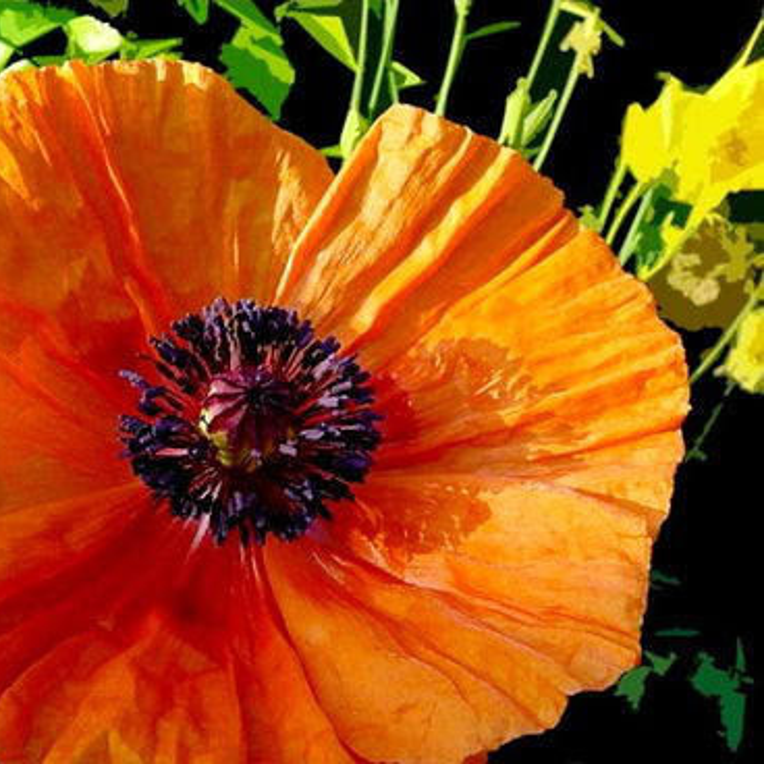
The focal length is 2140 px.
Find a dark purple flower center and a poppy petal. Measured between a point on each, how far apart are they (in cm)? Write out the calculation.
Dark purple flower center: pixel (250, 422), depth ≈ 29.5 cm
Poppy petal: pixel (44, 277), depth ≈ 28.7 cm
Offset across the image ≈ 3.4 cm
Depth offset = 29.5 - 28.7 = 0.8 cm
Straight-line distance = √(offset across the image² + depth offset²) = √(3.4² + 0.8²) = 3.5 cm
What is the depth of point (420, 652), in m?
0.275
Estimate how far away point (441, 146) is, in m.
0.297
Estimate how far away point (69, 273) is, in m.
0.290
